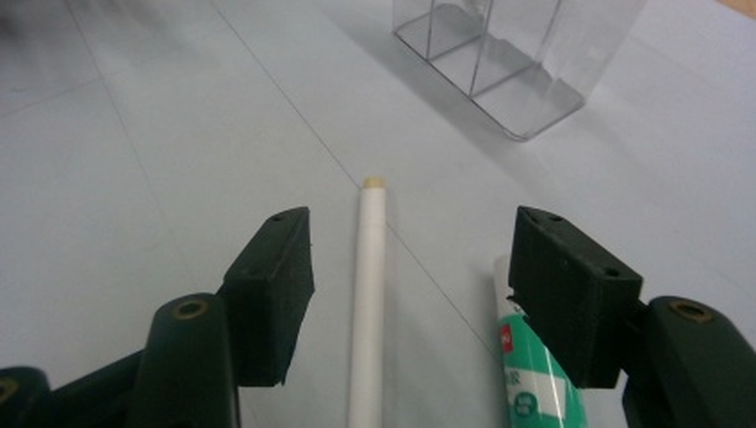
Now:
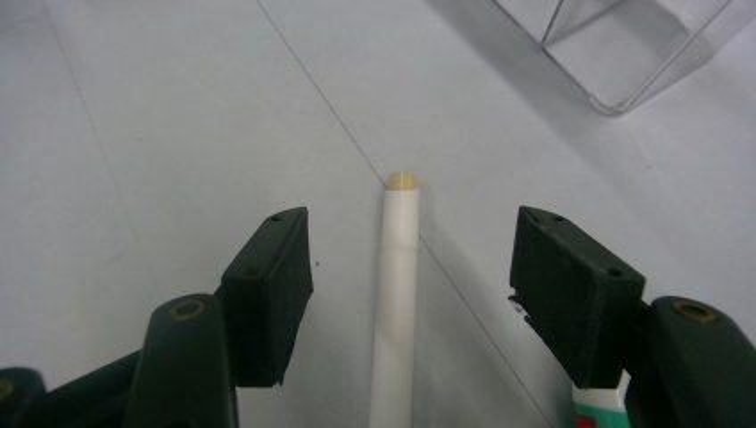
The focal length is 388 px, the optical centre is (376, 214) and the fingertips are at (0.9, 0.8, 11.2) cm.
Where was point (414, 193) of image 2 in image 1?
[382, 191]
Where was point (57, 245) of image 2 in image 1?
[105, 239]
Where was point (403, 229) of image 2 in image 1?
[374, 214]
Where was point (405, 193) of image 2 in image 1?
[375, 190]
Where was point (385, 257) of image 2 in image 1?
[361, 236]
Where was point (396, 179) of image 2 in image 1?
[368, 181]
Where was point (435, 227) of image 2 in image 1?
[399, 217]
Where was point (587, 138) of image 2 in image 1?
[504, 156]
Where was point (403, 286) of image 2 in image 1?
[376, 253]
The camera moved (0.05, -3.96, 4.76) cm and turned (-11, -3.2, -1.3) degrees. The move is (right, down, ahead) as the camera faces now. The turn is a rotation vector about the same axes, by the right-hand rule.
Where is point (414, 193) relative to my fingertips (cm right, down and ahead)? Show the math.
Match in image 1: (382, 191)
Lens distortion: small
Corrected for the turn = (382, 191) rotated by (11, 3.2, 1.3) degrees = (406, 115)
Shift in y = 115 - 193 = -78 px
Pixels from centre = 115 - 214 = -99 px
Depth = (focal length * move down - pixels from centre * move ahead) / shift = (388 * (-3.96) - (-99) * 4.76) / (-78) = (-1536.48 - (-471.24)) / (-78) = -1065.24 / (-78) = 13.7 cm
Right of the camera = (x - centre x) * depth / focal length = (414 - 376) * 13.7 / 388 = 1.3 cm
Down from the camera = (y - centre y) * depth / focal length = (193 - 214) * 13.7 / 388 = -0.7 cm
From the fingertips = (right, down, depth) - fingertips = (1.3, -0.7, 13.7) - (0.9, 0.8, 11.2) = (0.4, -1.5, 2.5) cm
Would the fingertips close on that exact spot? no
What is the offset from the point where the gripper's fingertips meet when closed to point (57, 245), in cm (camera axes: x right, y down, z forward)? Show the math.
Match in image 1: (105, 239)
Lens distortion: small
Corrected for the turn = (105, 239) rotated by (11, 3.2, 1.3) degrees = (135, 159)
Shift in y = 159 - 245 = -86 px
Pixels from centre = 159 - 214 = -55 px
Depth = (focal length * move down - pixels from centre * move ahead) / shift = (388 * (-3.96) - (-55) * 4.76) / (-86) = (-1536.48 - (-261.8)) / (-86) = -1274.68 / (-86) = 14.8 cm
Right of the camera = (x - centre x) * depth / focal length = (57 - 376) * 14.8 / 388 = -12.2 cm
Down from the camera = (y - centre y) * depth / focal length = (245 - 214) * 14.8 / 388 = 1.2 cm
From the fingertips = (right, down, depth) - fingertips = (-12.2, 1.2, 14.8) - (0.9, 0.8, 11.2) = (-13.1, 0.4, 3.6) cm
Would the fingertips close on that exact spot? no
